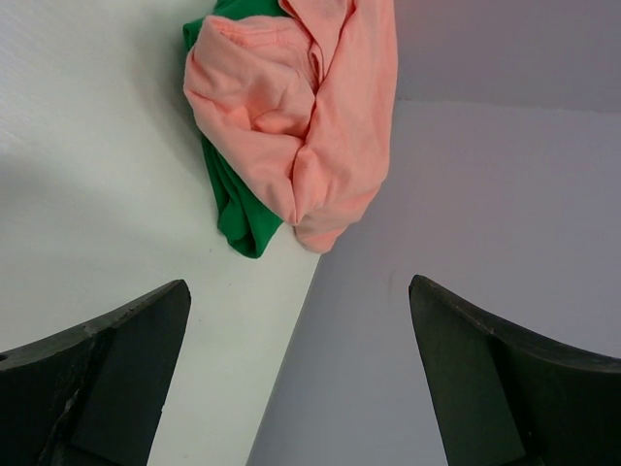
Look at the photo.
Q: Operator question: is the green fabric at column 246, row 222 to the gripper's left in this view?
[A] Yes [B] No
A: [A] Yes
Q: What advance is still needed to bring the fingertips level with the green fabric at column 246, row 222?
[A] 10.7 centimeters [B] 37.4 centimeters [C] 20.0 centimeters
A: [A] 10.7 centimeters
